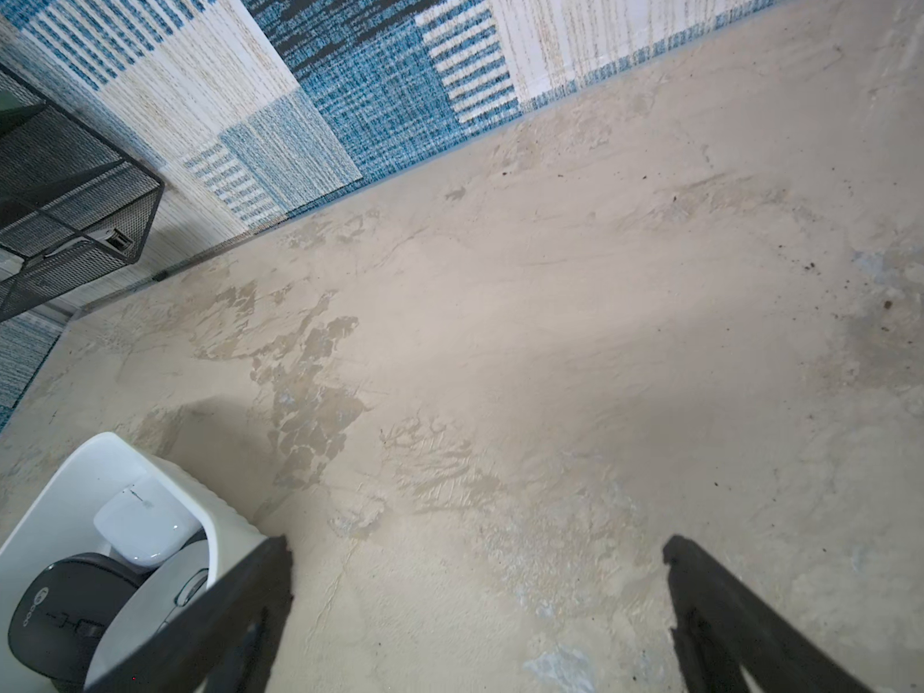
the black mouse near (66,605) horizontal side vs hand: Left
lateral gap from the fingertips to the box near (78,479): Left: 33.0 centimeters
tool tip to the black mouse near (66,605) along axis: 9.4 centimeters
fingertip approach offset of the box near (78,479): 17.4 centimeters
up/down move to align with the black mouse near (66,605) (tool frame): Down: 17.4 centimeters
